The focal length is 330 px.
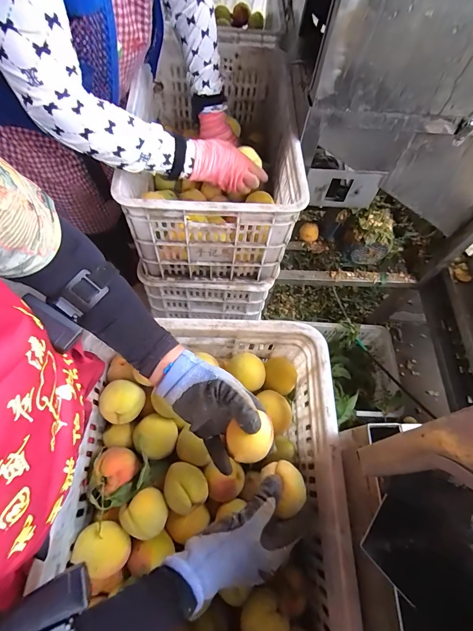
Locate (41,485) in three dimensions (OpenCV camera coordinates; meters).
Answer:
(-0.152, 0.132, 0.255)

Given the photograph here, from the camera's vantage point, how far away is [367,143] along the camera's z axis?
2.285ft

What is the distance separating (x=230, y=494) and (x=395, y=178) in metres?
0.797

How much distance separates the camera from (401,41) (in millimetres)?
522

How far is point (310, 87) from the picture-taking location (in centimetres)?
60.2

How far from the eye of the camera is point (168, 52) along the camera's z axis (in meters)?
0.778

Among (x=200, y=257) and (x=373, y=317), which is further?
(x=373, y=317)

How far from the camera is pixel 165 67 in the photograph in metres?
0.814

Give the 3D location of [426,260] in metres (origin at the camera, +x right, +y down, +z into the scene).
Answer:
(0.691, -0.199, 1.192)

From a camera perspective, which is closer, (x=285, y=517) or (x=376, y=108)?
(x=285, y=517)

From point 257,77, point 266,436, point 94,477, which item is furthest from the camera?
point 257,77

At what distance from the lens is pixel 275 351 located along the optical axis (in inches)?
22.38

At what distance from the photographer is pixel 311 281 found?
46.63 inches

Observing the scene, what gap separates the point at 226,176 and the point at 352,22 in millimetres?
293

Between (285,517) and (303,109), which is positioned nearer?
(285,517)

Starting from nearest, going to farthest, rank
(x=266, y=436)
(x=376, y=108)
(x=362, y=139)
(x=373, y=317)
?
(x=266, y=436) < (x=376, y=108) < (x=362, y=139) < (x=373, y=317)

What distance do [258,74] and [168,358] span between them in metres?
0.793

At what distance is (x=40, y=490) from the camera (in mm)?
255

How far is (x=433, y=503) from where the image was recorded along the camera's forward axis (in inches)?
12.37

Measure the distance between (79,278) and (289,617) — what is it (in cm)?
50.1

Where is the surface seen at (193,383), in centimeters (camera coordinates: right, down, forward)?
(-5.1, 8.0, 38.8)

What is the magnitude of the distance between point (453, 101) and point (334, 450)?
0.657 m

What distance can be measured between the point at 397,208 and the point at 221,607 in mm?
1393
